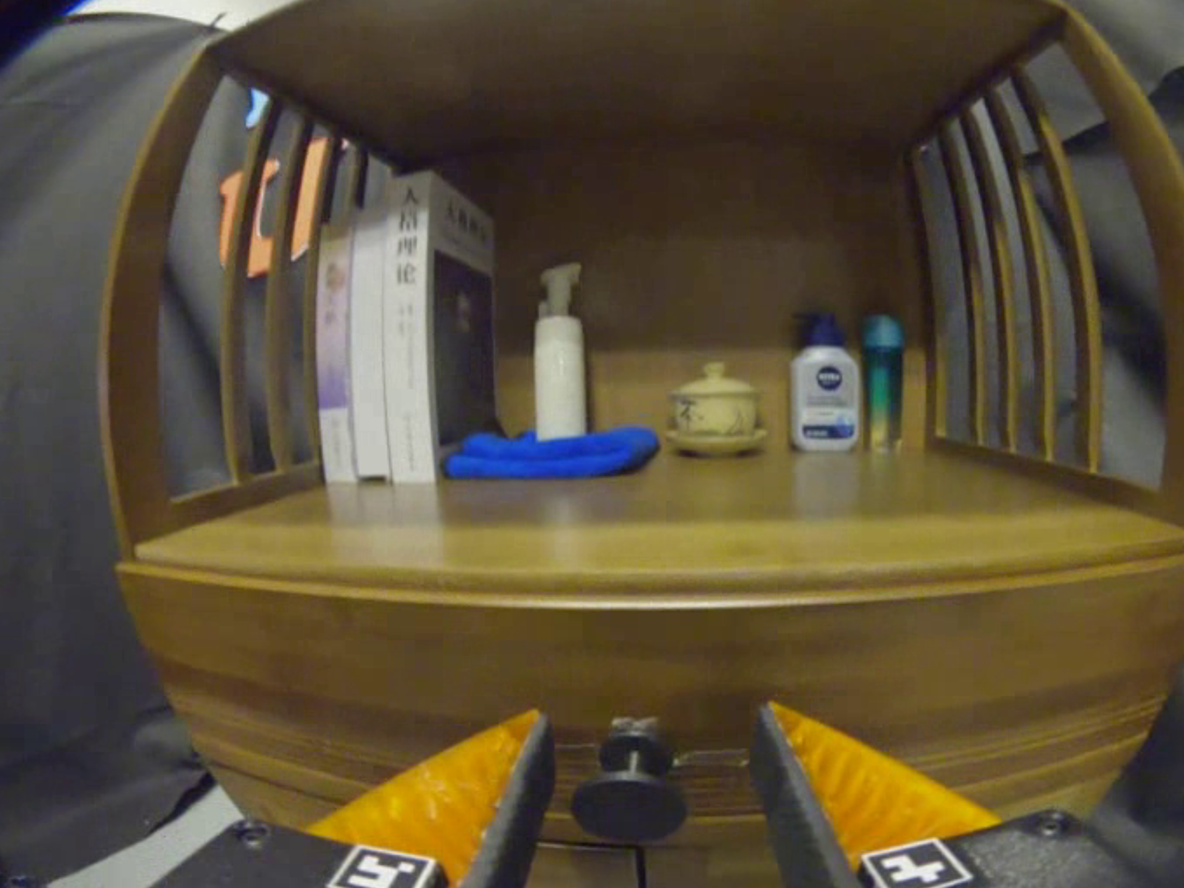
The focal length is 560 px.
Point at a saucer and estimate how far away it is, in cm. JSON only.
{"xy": [714, 449], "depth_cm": 44.8}
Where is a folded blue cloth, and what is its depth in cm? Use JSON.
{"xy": [551, 454], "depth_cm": 38.5}
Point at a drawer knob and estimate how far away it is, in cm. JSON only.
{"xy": [632, 792], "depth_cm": 14.4}
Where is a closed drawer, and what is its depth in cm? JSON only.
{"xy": [654, 672], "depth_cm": 17.9}
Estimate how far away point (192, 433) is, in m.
0.751
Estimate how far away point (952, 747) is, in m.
0.180
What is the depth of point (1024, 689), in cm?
17.5
